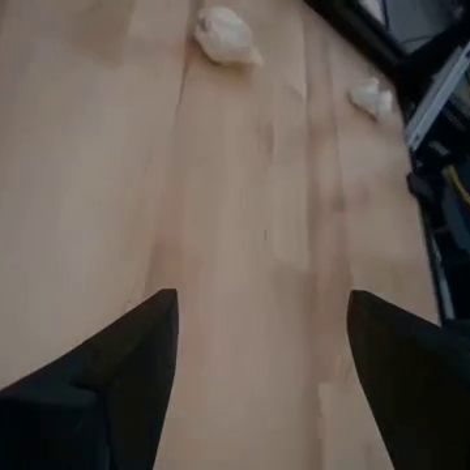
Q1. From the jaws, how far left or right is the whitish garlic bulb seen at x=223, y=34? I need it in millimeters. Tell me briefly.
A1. Just about 17 mm to the left.

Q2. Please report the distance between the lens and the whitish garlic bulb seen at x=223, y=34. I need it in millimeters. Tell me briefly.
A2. It's 321 mm away.

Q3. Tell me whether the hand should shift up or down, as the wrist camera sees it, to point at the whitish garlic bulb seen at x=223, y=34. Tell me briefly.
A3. Should be up.

